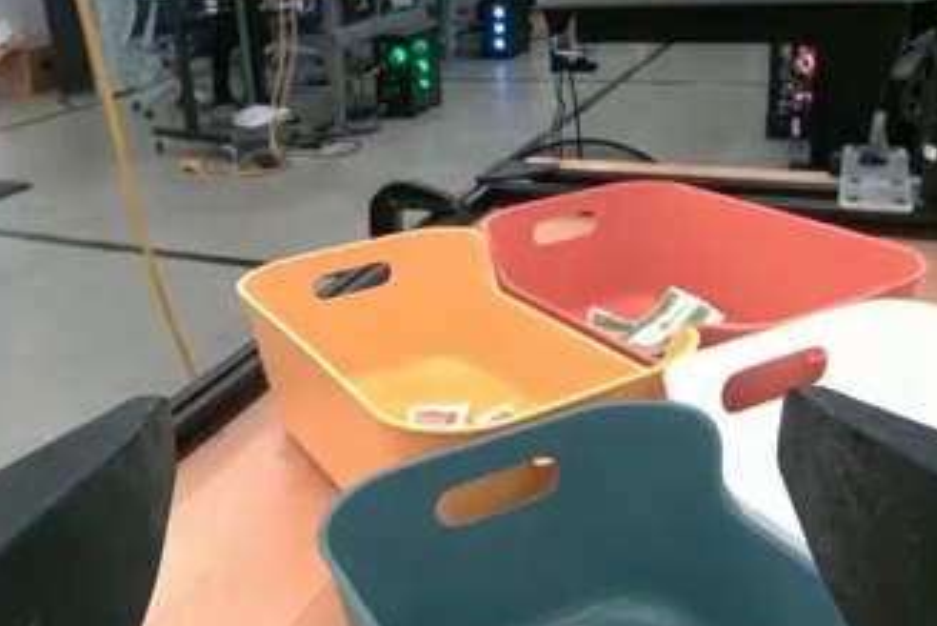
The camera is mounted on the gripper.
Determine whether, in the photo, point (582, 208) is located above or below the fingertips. Above.
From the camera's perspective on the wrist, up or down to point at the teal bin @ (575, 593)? Down.
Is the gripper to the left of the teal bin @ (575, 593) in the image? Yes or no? Yes.
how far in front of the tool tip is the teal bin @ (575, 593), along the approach Approx. 18.1 cm.
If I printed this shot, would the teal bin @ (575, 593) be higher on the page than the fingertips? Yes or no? No.
